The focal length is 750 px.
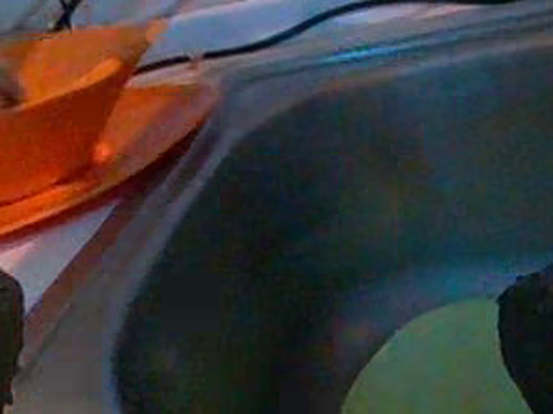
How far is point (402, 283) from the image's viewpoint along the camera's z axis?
49.8cm

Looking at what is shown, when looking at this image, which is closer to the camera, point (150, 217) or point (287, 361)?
point (150, 217)

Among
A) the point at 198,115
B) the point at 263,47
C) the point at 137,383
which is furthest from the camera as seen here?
the point at 263,47

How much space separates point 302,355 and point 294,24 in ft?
0.813

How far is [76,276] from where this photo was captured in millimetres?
305

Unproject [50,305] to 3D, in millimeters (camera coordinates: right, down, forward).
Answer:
(-88, 39, 285)

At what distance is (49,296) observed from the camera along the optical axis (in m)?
0.293

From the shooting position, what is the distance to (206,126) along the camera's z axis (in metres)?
0.445

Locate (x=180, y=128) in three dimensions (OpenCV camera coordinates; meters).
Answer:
(-0.052, -0.041, 0.397)

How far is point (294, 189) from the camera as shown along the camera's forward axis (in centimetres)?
45.3

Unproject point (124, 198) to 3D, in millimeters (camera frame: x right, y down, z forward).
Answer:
(-77, -4, 372)

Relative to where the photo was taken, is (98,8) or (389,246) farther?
(98,8)

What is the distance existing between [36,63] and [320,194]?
203mm

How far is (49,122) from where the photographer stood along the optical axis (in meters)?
0.354

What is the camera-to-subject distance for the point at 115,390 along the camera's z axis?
234mm

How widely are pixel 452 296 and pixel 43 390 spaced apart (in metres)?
0.323

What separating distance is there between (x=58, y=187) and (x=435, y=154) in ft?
0.762

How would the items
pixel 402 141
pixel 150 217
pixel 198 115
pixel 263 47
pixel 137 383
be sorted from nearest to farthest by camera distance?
pixel 137 383 < pixel 150 217 < pixel 198 115 < pixel 402 141 < pixel 263 47

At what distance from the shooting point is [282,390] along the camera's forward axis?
16.57 inches

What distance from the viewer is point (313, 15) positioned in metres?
0.554

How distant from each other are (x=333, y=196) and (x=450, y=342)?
0.115 metres

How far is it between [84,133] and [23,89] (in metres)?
0.120

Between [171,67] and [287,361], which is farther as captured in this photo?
[171,67]
